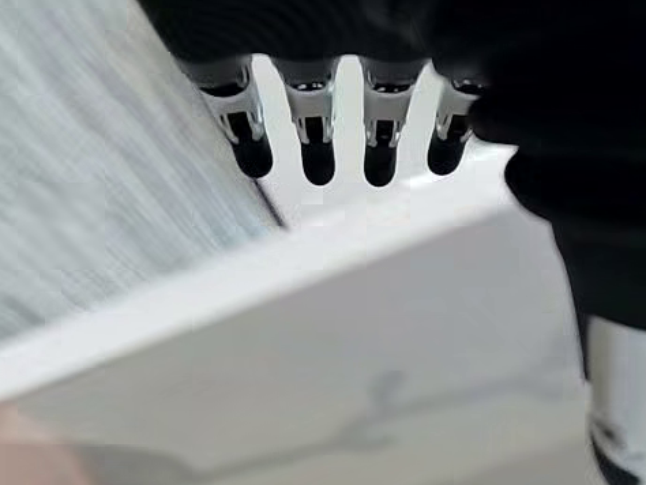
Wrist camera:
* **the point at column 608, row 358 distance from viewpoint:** 8.9 cm.
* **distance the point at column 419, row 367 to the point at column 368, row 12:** 39.7 cm.
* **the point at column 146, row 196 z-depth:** 86.1 cm.
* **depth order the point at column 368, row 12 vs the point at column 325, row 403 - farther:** The point at column 325, row 403.
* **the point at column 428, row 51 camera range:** 6.7 cm.
